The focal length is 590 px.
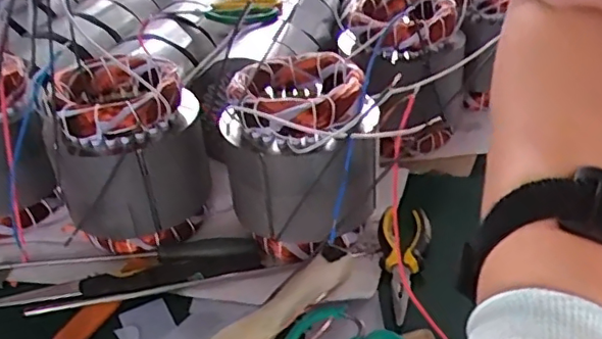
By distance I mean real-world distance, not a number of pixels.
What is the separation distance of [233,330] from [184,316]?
10.7 cm

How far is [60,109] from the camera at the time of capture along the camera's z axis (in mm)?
558

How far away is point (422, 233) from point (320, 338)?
168mm

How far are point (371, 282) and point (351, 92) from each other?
19.2 centimetres

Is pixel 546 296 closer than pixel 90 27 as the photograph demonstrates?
Yes

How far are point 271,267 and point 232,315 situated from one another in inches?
2.56

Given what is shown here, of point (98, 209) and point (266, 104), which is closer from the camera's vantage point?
point (266, 104)

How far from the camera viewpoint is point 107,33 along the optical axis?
867 millimetres

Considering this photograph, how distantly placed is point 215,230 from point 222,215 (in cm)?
4.0

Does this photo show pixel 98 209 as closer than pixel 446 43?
Yes

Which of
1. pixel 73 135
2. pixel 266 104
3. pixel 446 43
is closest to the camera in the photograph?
pixel 266 104

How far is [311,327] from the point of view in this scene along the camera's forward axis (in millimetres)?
508

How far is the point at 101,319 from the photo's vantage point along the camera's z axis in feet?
1.835

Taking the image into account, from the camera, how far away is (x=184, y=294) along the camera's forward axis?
0.580 metres

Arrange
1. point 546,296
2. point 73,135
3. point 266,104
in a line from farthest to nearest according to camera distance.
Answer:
point 73,135 > point 266,104 > point 546,296

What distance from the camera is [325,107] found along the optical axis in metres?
0.514

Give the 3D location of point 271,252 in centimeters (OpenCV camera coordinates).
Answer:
(-3.0, 8.7, 61.9)

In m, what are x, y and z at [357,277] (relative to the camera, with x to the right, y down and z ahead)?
(0.056, 0.106, 0.582)

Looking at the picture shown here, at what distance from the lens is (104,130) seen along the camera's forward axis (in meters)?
0.544

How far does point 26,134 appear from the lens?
2.066ft

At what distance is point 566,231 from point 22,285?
1.820 feet

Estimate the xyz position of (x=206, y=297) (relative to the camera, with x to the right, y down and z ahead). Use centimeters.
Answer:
(-9.2, 12.5, 57.9)

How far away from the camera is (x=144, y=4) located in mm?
1020
